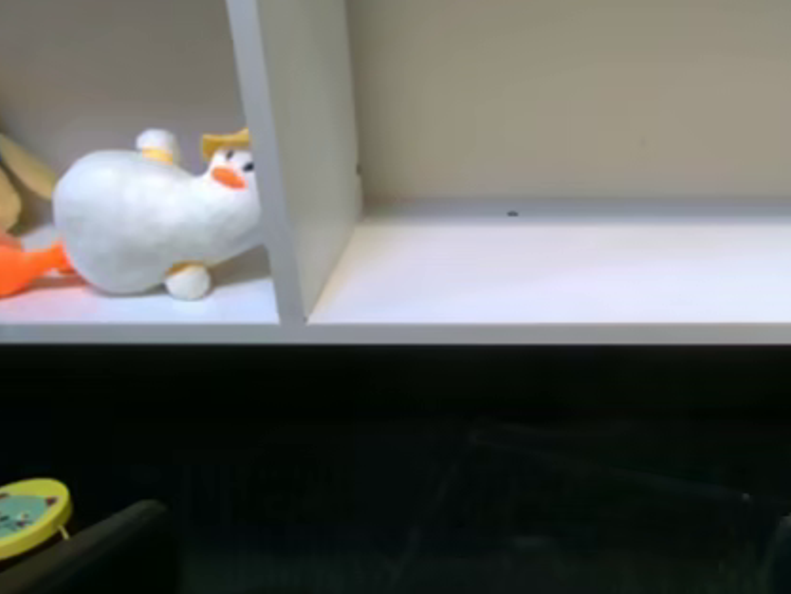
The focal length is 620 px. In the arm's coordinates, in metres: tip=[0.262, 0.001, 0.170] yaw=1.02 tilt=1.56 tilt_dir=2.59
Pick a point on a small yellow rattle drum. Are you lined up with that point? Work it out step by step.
Small yellow rattle drum: at (18, 517)
Where the gripper would land if lowered vertically: below the image
Offset right in the image ≈ -0.223 m
Offset up in the image ≈ 0.138 m
Image right, in the arm's axes = (cos(yaw), sin(yaw)) = (cos(1.02), sin(1.02)) = (0.523, 0.852)
Image up, in the arm's axes = (-sin(yaw), cos(yaw)) = (-0.852, 0.523)
Move = offset right × image right + offset up × image up = -0.223 × (0.523, 0.852) + 0.138 × (-0.852, 0.523) = (-0.234, -0.118) m
New position = tip + move = (0.262, 0.001) + (-0.234, -0.118) = (0.028, -0.117) m
Distance to move = √((-0.234)² + (-0.118)²) = 0.262 m
Lined up (within 0.02 m)? 0.262 ≥ 0.02, so no
